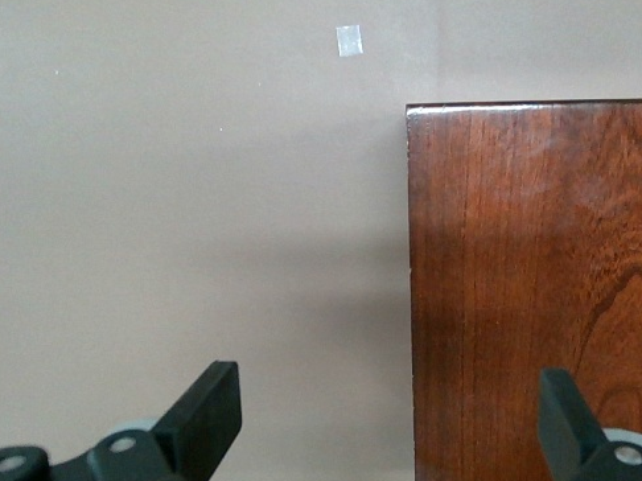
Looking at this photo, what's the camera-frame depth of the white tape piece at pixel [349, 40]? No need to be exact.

53 cm.

